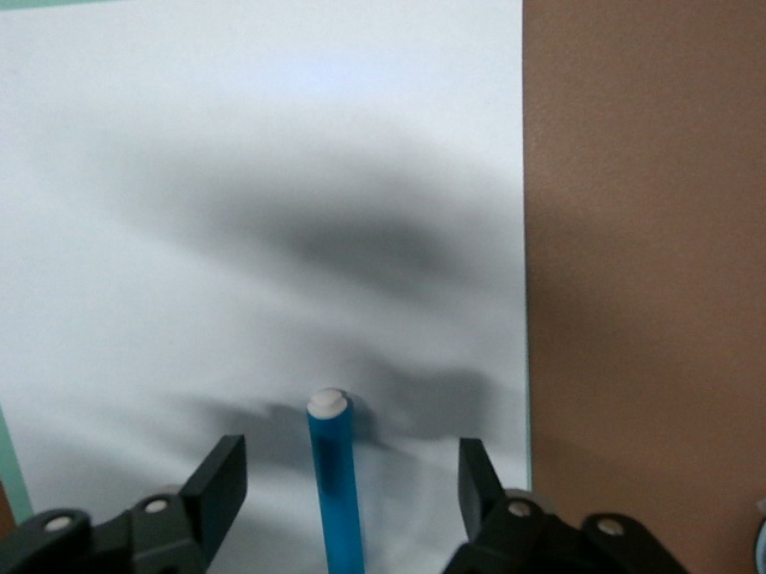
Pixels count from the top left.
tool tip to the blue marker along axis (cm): 0.9
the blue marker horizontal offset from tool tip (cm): 0.9 left
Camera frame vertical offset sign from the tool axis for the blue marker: down
